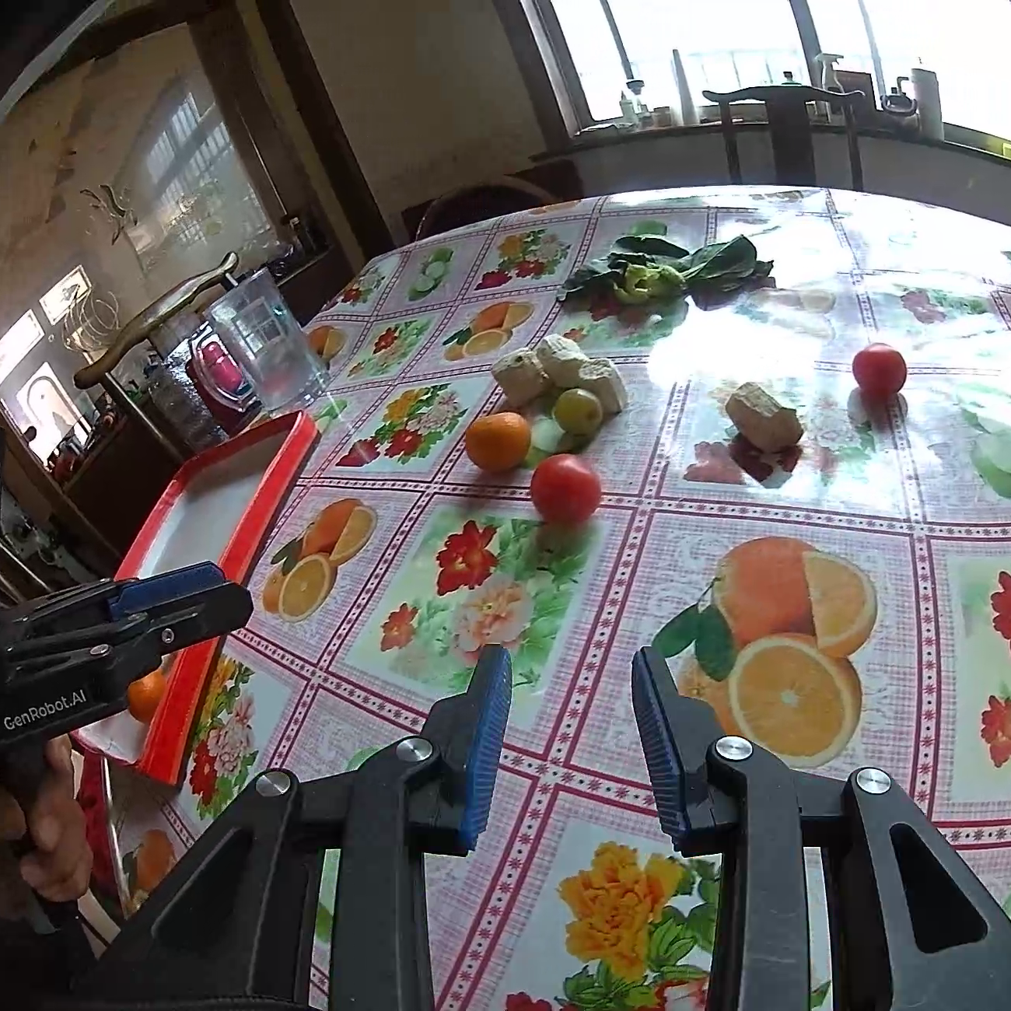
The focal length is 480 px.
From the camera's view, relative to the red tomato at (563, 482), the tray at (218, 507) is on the left.
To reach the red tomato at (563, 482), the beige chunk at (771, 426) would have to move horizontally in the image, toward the left.
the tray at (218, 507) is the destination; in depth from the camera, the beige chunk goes farther
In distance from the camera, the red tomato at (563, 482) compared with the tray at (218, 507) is closer.
